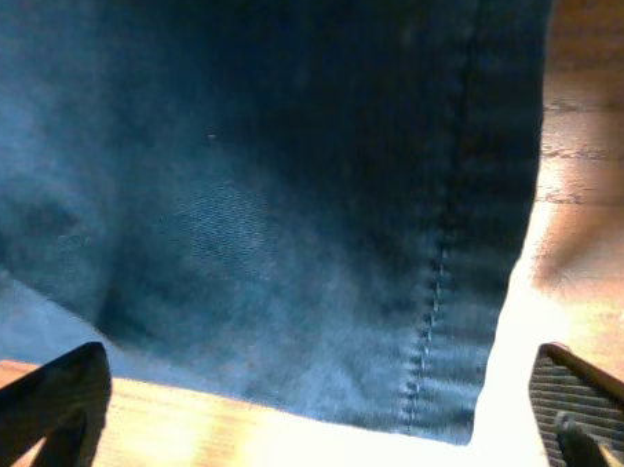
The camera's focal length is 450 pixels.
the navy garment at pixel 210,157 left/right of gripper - left
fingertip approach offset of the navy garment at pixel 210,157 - 2.4 cm
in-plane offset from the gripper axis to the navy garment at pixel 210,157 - left by 2.4 cm; up by 4.2 cm
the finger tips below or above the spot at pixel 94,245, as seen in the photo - below
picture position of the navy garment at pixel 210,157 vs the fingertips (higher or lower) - higher
